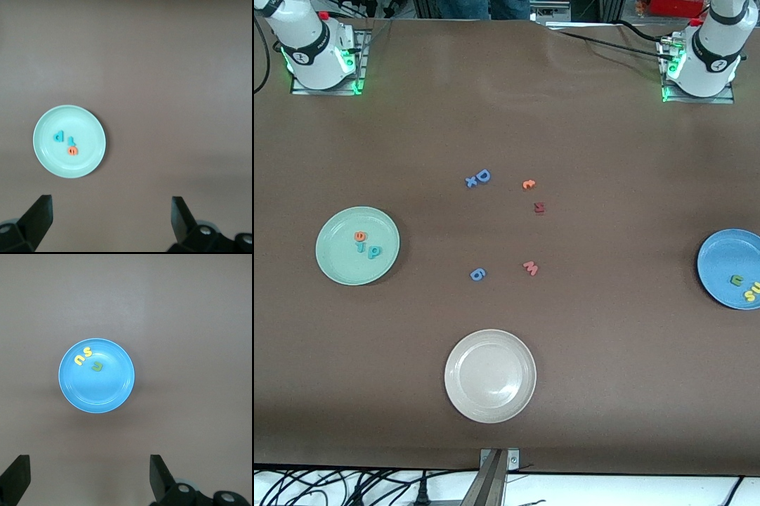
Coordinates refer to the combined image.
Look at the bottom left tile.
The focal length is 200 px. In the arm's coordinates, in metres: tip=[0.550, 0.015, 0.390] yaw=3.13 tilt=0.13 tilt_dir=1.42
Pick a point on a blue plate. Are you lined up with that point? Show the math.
Blue plate: pixel (104, 392)
Going straight down, the gripper lands at: (102, 375)
Gap right in the image ≈ 0.006 m
Gap up in the image ≈ -0.050 m
Image right, in the arm's axes = (cos(yaw), sin(yaw)) = (cos(3.13), sin(3.13)) = (-1.000, 0.012)
Image up, in the arm's axes = (-sin(yaw), cos(yaw)) = (-0.012, -1.000)
Move = gap right × image right + gap up × image up = 0.006 × (-1.000, 0.012) + (-0.050) × (-0.012, -1.000) = (-0.005, 0.050) m
Target = tip + move = (0.550, 0.015) + (-0.005, 0.050) = (0.545, 0.065) m
Length of the move = √((-0.005)² + 0.050²) = 0.050 m
Lined up (within 0.02 m)? 0.050 ≥ 0.02, so no
